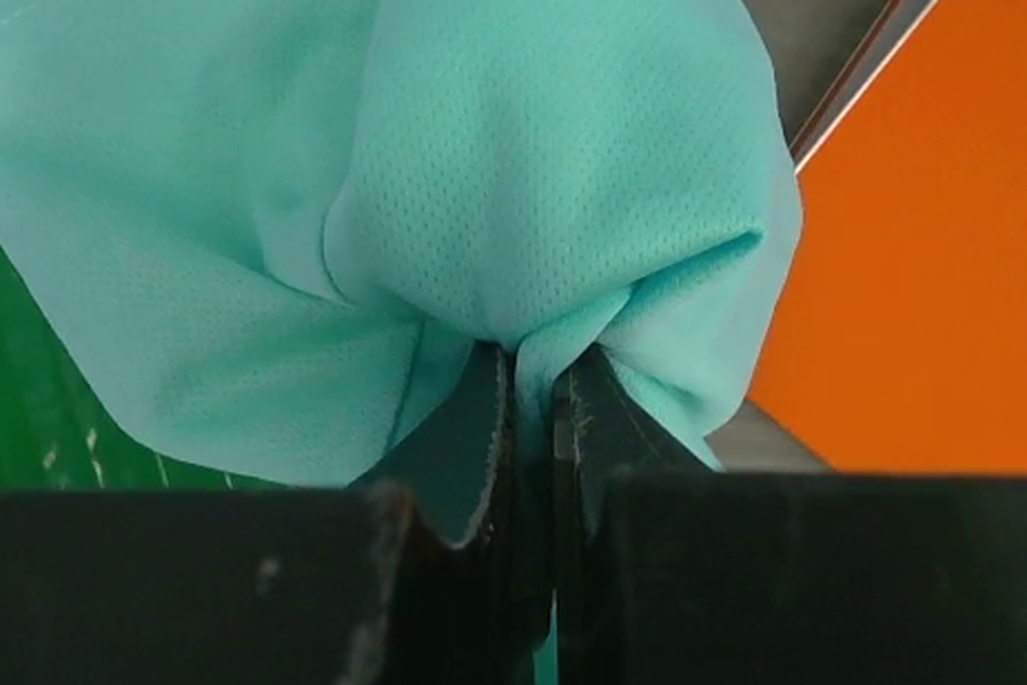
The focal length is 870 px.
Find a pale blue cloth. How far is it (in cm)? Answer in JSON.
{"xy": [278, 167], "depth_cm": 13.3}
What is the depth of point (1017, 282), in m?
0.480
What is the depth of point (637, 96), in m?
0.123
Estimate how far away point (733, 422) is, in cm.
47.0
